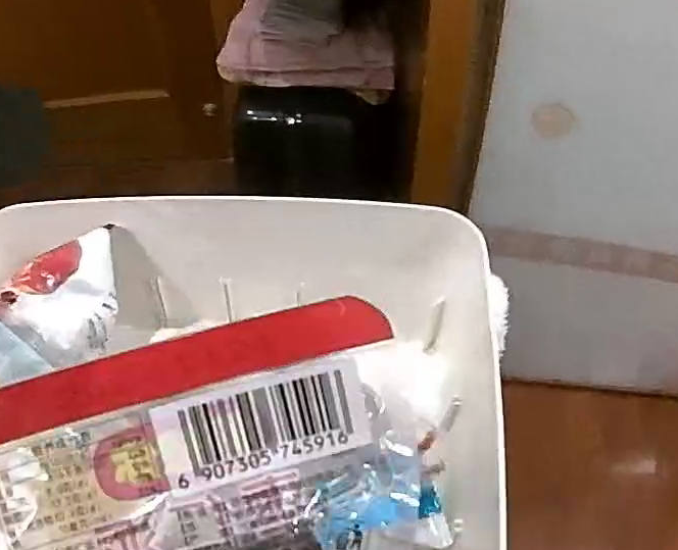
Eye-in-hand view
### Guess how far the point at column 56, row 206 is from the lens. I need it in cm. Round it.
I'd estimate 28 cm.

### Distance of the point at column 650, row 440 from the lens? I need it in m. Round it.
That's 1.07 m.

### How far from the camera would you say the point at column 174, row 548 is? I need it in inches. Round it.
Depth: 4 in.

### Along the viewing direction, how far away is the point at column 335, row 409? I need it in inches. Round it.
Roughly 4 in.

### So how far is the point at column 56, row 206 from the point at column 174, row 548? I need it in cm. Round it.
approx 23 cm

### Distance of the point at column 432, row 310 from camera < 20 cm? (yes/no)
no

